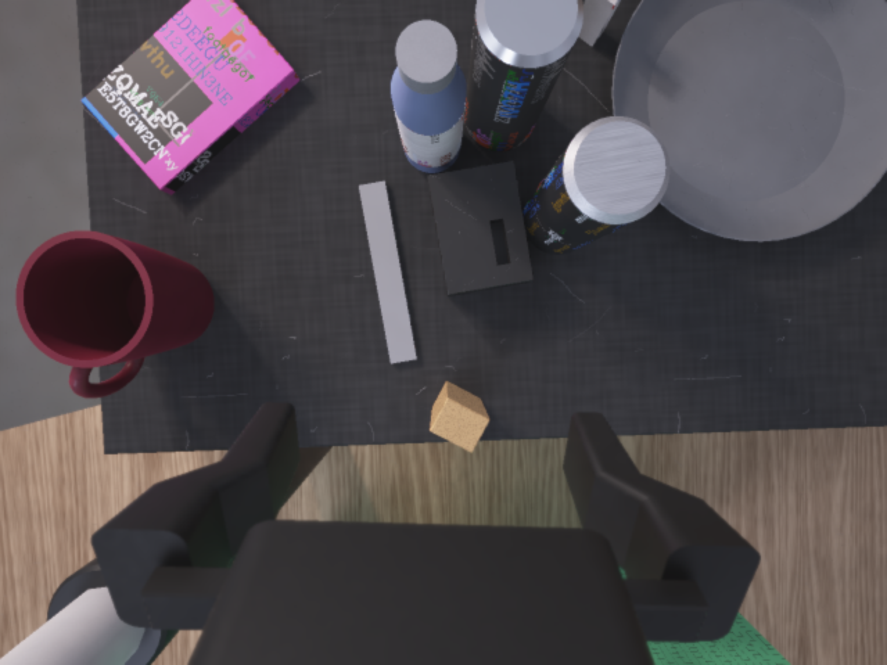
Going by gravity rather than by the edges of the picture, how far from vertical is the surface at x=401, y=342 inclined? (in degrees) 90 deg
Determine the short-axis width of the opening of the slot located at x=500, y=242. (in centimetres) 0.9 cm
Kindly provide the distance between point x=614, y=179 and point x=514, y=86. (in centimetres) 7.6 cm
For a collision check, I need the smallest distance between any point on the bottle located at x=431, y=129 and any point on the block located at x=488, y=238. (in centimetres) 1.1 cm
